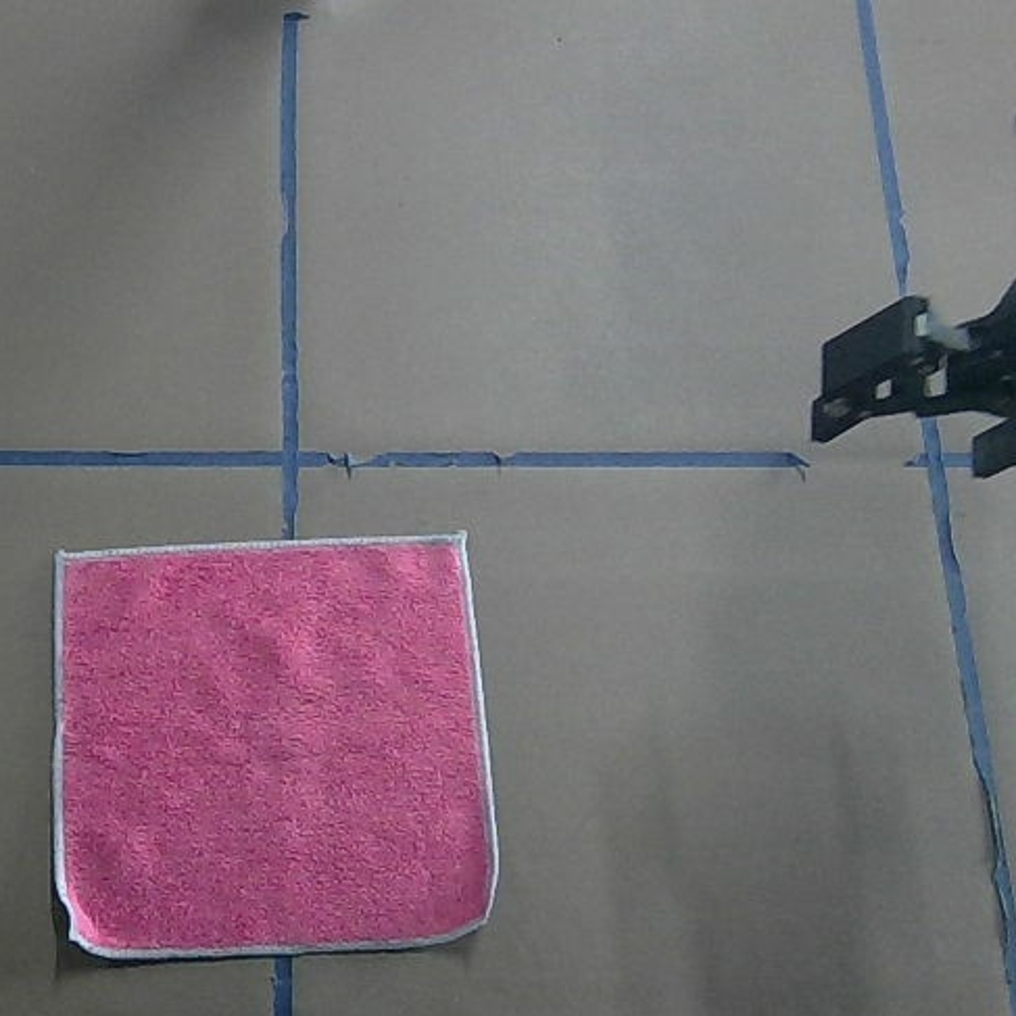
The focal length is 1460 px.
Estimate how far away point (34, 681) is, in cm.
84.7
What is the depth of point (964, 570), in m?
0.87
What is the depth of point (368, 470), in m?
0.89
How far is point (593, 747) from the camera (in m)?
0.83
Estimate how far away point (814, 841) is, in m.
0.82
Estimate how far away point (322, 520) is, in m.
0.89
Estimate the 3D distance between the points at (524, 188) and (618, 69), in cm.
11.9
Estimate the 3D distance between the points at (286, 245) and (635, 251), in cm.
22.7
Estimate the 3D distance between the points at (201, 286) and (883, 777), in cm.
51.2
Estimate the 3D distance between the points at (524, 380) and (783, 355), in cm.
16.7
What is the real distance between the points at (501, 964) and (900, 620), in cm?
31.5
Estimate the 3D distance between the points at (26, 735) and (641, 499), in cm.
39.4
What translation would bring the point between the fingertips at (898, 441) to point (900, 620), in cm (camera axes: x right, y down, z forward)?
5.6, 8.8, 13.9
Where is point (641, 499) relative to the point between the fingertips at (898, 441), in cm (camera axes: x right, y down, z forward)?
-9.0, 1.3, 16.9
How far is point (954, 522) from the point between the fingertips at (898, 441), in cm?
19.5
